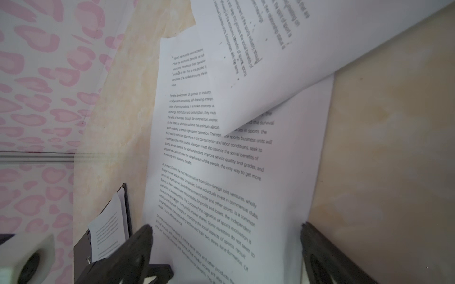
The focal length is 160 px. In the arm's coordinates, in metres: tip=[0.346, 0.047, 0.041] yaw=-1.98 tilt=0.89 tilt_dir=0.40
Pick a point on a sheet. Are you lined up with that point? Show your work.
Sheet: at (229, 187)
Where the gripper would land, going straight down: (253, 218)
Gap right in the image ≈ -0.021 m
Gap up in the image ≈ 0.019 m
Image right, in the arm's axes = (cos(yaw), sin(yaw)) = (cos(-1.98), sin(-1.98)) = (-0.398, -0.917)
Image up, in the arm's axes = (-sin(yaw), cos(yaw)) = (0.917, -0.398)
Move = gap right × image right + gap up × image up = -0.021 × (-0.398, -0.917) + 0.019 × (0.917, -0.398) = (0.026, 0.012) m
New position = tip + move = (0.346, 0.047) + (0.026, 0.012) = (0.372, 0.059) m
Length of the move = √(0.026² + 0.012²) = 0.029 m
Lined up (within 0.02 m)? 0.029 ≥ 0.02, so no
